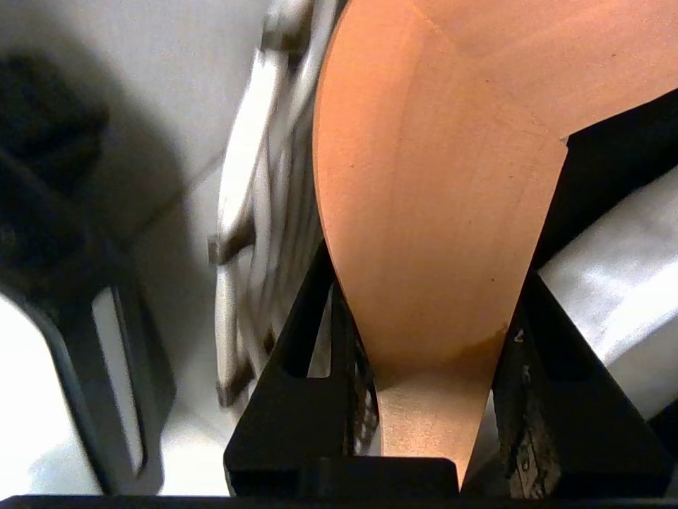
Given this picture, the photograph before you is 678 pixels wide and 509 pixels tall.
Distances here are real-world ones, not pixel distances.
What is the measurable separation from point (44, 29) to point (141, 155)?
109 mm

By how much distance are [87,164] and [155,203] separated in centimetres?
5.9

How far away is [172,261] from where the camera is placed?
0.432 meters

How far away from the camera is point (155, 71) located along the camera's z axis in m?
0.375

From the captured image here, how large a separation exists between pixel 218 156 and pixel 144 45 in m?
0.097

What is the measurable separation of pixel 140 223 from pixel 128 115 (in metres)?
0.091

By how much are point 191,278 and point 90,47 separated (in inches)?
7.89

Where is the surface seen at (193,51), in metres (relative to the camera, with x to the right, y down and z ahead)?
(-0.112, -0.158, 0.368)

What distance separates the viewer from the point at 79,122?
36.9 cm

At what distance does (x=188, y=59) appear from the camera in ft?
1.216

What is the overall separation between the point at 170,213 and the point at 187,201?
19 mm

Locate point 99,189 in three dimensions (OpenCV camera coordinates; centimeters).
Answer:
(-20.2, -5.6, 41.0)

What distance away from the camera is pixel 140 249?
0.428 meters

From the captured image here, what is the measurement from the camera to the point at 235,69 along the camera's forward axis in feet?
1.220

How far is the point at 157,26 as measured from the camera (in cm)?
36.3

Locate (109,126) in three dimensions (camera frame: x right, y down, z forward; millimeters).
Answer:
(-185, -104, 390)

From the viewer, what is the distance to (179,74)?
375mm

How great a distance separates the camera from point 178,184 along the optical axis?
40.6 cm
